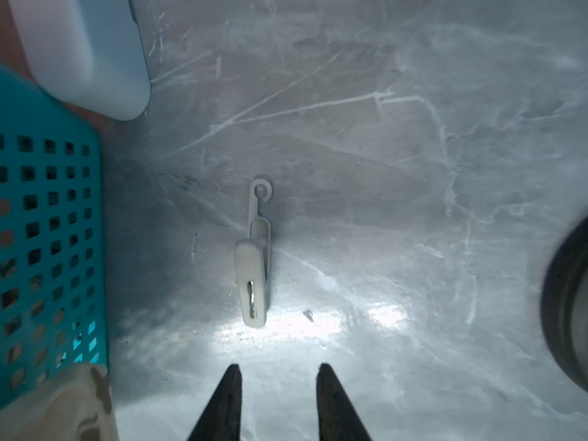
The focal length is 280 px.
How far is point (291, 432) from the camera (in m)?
0.183
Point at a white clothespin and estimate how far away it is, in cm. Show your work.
Pixel: (256, 271)
Edges: (250, 326), (255, 178)
Size in the image = √((255 − 250)² + (326 − 178)²) = 148 px
Actual size ≈ 8.0 cm
Depth = focal length × actual size / size in the image = 280 × 8.0 / 148 = 15.1 cm
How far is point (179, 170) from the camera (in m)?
0.165
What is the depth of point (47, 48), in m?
0.119
